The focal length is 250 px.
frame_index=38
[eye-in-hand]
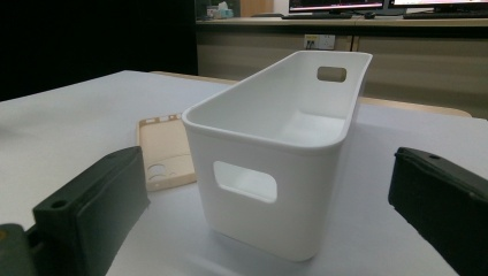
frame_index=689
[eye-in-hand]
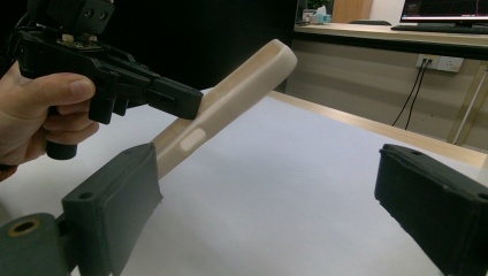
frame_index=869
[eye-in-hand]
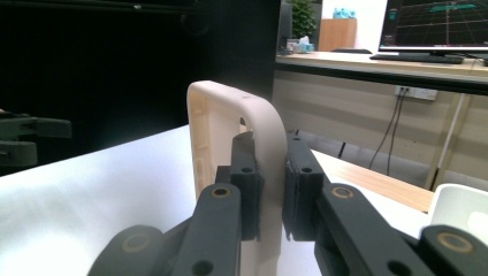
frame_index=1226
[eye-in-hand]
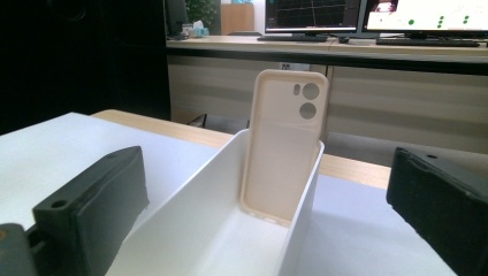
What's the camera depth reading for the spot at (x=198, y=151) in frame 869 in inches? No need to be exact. 8 in
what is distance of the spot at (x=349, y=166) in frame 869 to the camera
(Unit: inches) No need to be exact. 19 in
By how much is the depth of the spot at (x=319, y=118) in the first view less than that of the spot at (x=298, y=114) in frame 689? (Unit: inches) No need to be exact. 5 in
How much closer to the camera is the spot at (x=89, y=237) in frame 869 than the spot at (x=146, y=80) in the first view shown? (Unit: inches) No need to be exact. 12 in
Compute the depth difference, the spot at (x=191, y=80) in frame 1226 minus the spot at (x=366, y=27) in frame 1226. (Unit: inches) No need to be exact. 12 in
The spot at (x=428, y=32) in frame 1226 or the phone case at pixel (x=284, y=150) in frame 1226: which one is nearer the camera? the phone case at pixel (x=284, y=150) in frame 1226
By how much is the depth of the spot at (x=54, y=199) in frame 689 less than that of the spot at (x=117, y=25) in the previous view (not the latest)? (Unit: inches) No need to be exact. 37 in
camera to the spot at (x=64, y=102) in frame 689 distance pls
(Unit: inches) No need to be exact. 7 in
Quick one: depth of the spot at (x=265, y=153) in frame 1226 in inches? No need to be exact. 12 in
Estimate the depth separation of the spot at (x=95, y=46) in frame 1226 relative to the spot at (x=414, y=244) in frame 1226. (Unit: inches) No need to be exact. 48 in
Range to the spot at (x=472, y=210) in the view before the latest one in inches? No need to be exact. 9 in
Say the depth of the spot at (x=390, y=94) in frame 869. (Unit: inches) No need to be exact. 51 in
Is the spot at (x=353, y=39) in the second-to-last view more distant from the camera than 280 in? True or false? false
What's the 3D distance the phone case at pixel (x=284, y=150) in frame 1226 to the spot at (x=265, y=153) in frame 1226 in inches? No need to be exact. 1 in
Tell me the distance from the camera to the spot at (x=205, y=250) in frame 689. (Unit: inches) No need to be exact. 9 in
